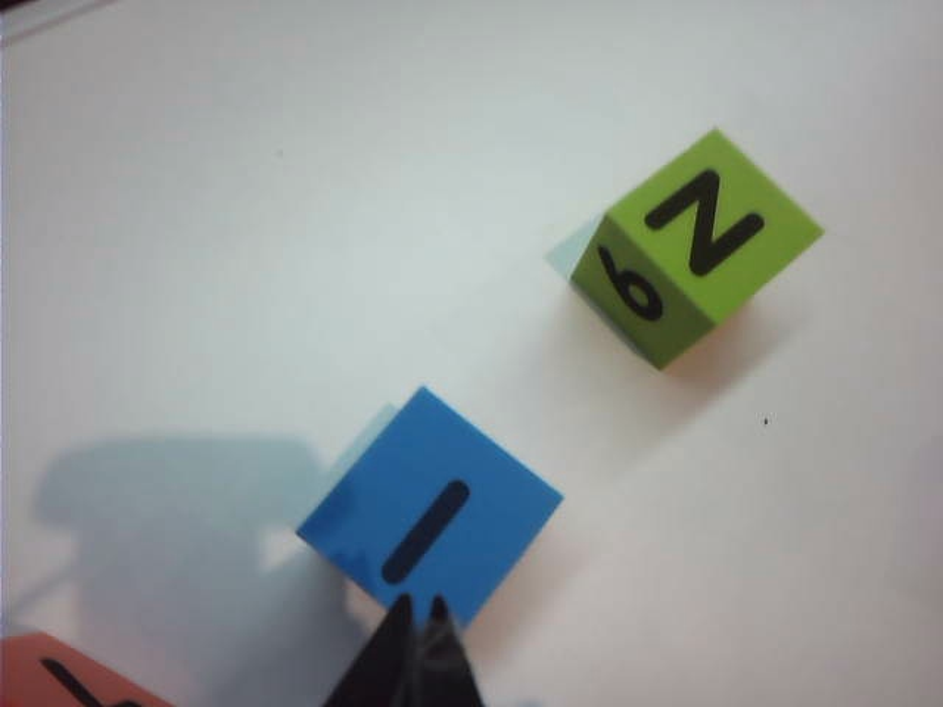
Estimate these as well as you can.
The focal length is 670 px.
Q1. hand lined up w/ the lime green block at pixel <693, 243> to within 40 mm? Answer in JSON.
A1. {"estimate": false}

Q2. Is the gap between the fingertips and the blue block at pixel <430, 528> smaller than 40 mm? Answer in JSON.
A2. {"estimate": false}

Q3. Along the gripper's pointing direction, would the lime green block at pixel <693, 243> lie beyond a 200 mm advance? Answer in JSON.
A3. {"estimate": false}

